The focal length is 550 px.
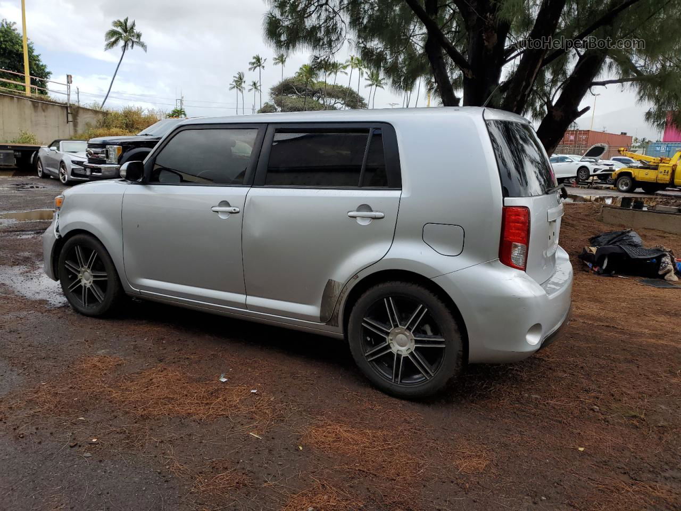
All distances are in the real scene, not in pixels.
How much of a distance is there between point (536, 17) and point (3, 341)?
633 centimetres

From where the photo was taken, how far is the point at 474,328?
10.4 feet

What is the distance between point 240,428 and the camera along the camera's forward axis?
307 cm

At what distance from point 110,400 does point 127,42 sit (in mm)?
50720

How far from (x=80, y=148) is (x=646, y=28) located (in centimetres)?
1699

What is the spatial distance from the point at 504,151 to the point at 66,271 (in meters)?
3.87

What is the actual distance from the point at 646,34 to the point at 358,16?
3.72 meters

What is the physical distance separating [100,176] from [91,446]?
14.8 m

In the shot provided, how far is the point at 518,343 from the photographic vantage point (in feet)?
10.3

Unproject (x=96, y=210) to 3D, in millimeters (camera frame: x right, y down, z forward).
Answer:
(-2075, -382, 4695)

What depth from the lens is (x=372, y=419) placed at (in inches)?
127

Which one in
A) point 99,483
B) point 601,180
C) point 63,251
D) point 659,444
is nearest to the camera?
point 99,483

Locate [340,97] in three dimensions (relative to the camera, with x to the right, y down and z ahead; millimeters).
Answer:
(35, -20547, 72062)

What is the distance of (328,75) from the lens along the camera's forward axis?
8852 millimetres

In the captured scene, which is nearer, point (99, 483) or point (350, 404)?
point (99, 483)

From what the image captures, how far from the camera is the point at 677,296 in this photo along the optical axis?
21.4 ft

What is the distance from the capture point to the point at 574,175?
91.5ft

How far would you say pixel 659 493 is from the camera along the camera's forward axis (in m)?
2.59

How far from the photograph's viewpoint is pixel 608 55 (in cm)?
702

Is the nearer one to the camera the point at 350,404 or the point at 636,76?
the point at 350,404

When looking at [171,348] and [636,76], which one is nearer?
[171,348]

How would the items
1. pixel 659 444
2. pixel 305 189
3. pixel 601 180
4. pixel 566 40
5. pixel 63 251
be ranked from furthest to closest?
pixel 601 180, pixel 566 40, pixel 63 251, pixel 305 189, pixel 659 444

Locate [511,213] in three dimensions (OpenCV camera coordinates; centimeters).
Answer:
(96, -24, 312)
